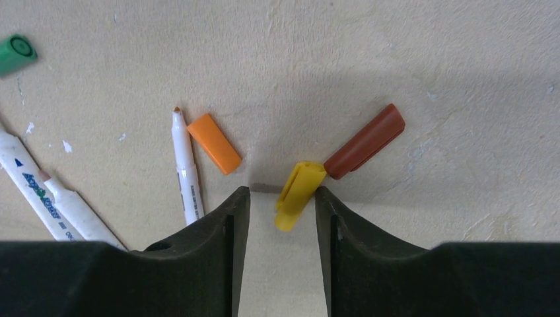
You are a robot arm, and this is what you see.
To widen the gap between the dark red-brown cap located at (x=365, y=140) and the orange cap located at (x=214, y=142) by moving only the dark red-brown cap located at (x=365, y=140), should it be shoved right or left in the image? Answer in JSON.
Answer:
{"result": "right"}
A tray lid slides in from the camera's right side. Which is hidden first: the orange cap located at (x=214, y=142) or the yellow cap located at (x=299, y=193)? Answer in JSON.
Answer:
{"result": "the yellow cap"}
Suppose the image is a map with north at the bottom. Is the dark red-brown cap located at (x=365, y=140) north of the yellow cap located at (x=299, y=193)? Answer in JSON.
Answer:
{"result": "no"}
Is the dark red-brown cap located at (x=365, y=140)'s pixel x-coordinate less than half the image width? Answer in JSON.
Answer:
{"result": "no"}
